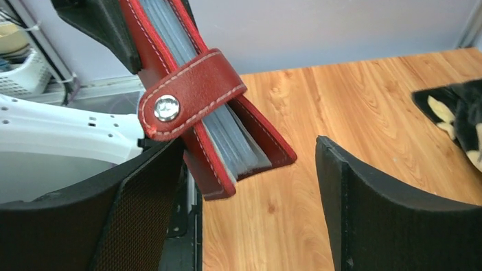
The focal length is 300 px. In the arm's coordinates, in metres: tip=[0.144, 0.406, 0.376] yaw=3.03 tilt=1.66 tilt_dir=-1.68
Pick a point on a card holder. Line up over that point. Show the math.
Card holder: pixel (238, 147)
Going straight down, the gripper lands at: (249, 143)
Offset right in the image ≈ -0.003 m
Offset up in the image ≈ -0.018 m
Image right, in the arm's axes = (cos(yaw), sin(yaw)) = (cos(3.03), sin(3.03)) = (-0.994, 0.111)
Image up, in the arm's axes = (-sin(yaw), cos(yaw)) = (-0.111, -0.994)
Move = offset right × image right + offset up × image up = -0.003 × (-0.994, 0.111) + (-0.018) × (-0.111, -0.994) = (0.005, 0.018) m
Goal = tip + move = (0.144, 0.406) + (0.005, 0.018) = (0.149, 0.424) m
Distance to move = √(0.005² + 0.018²) = 0.019 m
Lined up before the move (within 0.02 m)? 0.019 < 0.02, so yes
